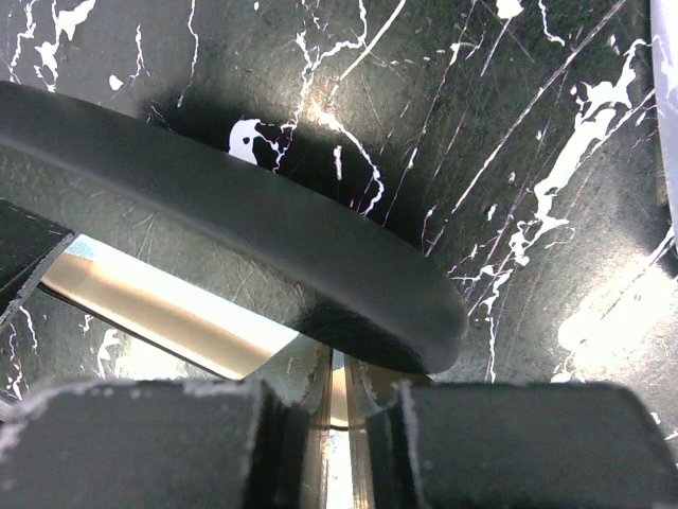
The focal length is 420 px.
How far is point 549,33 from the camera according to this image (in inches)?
4.36

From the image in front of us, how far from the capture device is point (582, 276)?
0.421ft

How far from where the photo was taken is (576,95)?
11.4cm

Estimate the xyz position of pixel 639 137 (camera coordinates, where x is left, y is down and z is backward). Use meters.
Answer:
(-0.081, -0.033, -0.113)

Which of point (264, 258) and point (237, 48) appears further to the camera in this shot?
point (237, 48)

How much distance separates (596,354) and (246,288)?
118mm

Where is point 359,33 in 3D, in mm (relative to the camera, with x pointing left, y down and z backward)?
(-5, -68, -124)

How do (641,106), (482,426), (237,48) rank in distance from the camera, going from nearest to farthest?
1. (482,426)
2. (641,106)
3. (237,48)

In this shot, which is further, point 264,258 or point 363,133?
point 363,133

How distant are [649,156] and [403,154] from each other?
0.225ft

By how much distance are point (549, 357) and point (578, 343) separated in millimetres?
11

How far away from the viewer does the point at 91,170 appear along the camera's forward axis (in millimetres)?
80

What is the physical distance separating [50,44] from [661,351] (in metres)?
0.240

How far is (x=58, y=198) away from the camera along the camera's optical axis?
82 millimetres

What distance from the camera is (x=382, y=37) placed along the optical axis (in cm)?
12.3

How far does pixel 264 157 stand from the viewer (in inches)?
5.75

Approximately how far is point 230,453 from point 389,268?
59mm

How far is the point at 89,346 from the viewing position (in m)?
0.206

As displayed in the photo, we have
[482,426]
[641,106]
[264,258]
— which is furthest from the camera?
[641,106]

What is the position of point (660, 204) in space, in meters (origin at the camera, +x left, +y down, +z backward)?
(-0.090, -0.016, -0.116)

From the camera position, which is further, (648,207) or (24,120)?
(648,207)

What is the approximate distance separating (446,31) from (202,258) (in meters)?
0.094

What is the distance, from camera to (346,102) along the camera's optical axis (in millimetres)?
132
